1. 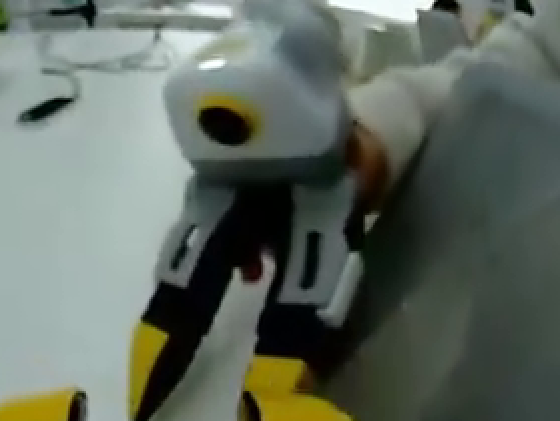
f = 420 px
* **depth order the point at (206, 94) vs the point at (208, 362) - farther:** the point at (208, 362)
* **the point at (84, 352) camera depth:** 20.5 centimeters
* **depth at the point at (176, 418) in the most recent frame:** 18.5 centimeters
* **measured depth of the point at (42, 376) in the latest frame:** 18.2 centimeters
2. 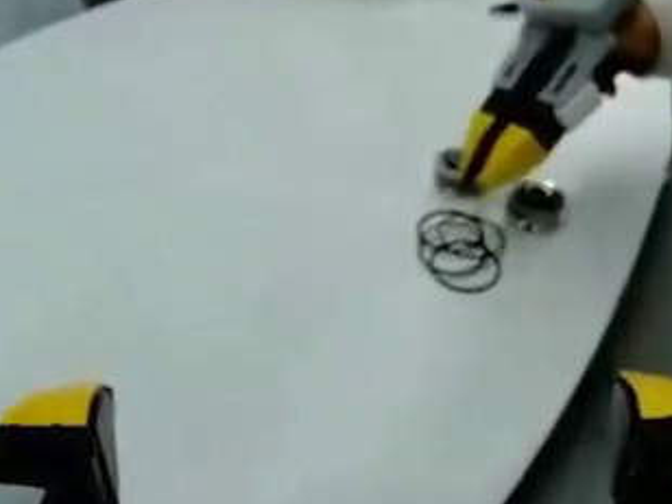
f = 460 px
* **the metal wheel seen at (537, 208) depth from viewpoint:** 28.5 centimeters
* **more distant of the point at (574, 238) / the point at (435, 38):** the point at (435, 38)
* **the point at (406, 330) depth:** 24.9 centimeters
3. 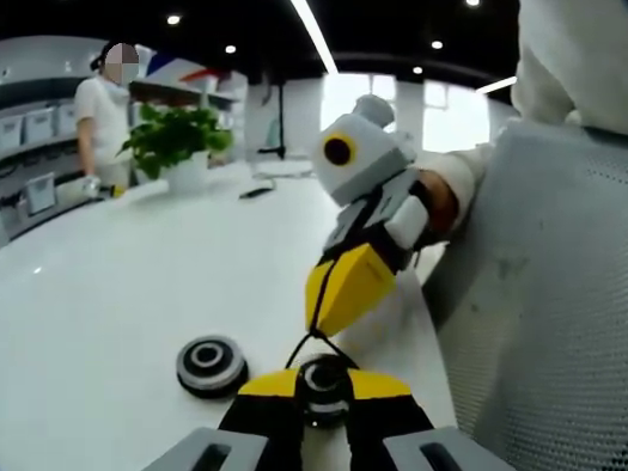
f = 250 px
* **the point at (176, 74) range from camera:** 281.6 centimeters
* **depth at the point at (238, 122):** 408.5 centimeters
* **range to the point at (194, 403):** 11.1 centimeters
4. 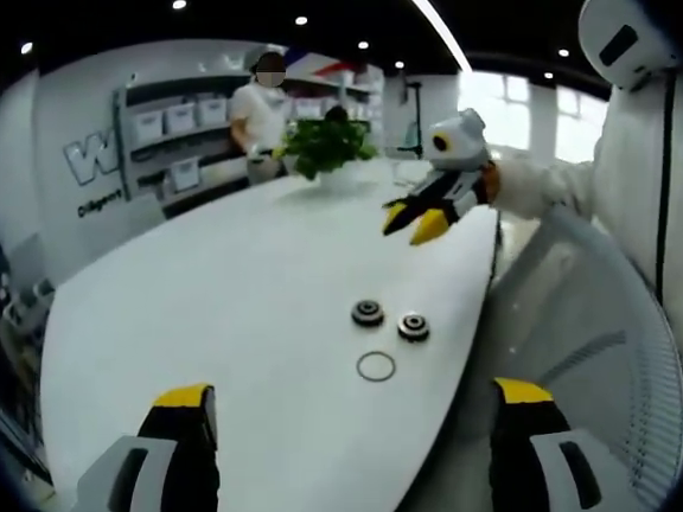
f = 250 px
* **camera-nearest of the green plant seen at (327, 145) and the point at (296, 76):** the green plant seen at (327, 145)
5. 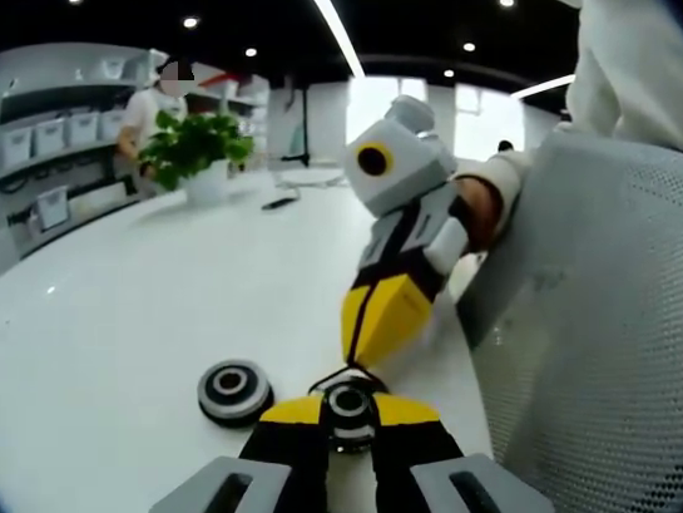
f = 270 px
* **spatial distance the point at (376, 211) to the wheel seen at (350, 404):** 14.6 centimeters
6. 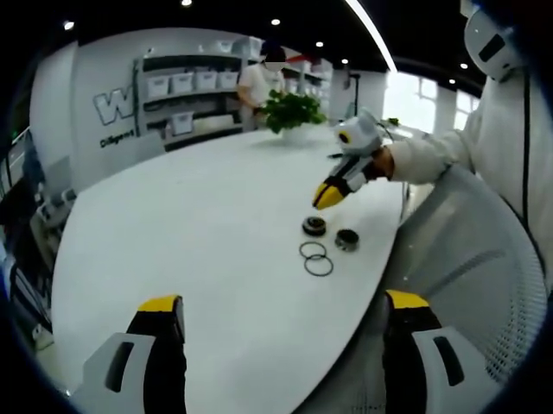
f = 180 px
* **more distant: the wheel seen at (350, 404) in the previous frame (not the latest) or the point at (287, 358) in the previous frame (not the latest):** the point at (287, 358) in the previous frame (not the latest)
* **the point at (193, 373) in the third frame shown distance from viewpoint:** 11.3 centimeters
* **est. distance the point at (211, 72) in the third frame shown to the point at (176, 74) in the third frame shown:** 81.5 centimeters
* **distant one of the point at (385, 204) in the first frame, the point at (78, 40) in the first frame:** the point at (78, 40) in the first frame
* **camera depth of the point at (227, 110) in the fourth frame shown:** 193.1 centimeters
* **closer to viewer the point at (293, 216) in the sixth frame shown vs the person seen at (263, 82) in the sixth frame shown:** the point at (293, 216) in the sixth frame shown
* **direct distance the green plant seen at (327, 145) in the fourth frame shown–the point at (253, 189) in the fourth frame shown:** 53.7 centimeters
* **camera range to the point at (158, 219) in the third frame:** 46.4 centimeters
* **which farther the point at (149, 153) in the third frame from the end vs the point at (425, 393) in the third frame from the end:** the point at (149, 153) in the third frame from the end
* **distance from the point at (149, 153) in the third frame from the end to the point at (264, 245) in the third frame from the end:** 235.7 centimeters
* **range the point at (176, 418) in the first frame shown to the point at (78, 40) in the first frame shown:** 141.1 centimeters
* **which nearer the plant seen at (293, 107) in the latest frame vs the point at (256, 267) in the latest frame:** the point at (256, 267) in the latest frame
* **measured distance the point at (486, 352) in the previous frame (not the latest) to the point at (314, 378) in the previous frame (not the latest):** 13.5 centimeters
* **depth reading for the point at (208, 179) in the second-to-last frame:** 67.7 centimeters
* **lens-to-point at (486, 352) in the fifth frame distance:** 18.0 centimeters
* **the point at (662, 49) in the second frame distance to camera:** 24.5 centimeters
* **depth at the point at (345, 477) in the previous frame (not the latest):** 9.4 centimeters
